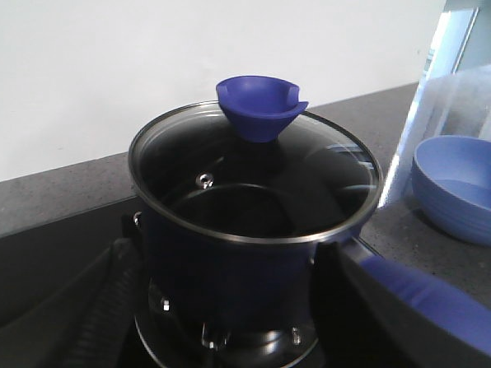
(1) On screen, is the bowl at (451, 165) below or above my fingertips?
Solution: Above.
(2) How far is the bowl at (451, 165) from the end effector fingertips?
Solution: 450 mm.
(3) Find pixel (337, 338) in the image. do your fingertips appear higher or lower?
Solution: Higher.
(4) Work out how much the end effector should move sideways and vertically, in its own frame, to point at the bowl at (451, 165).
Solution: Right by 268 mm / down by 109 mm.
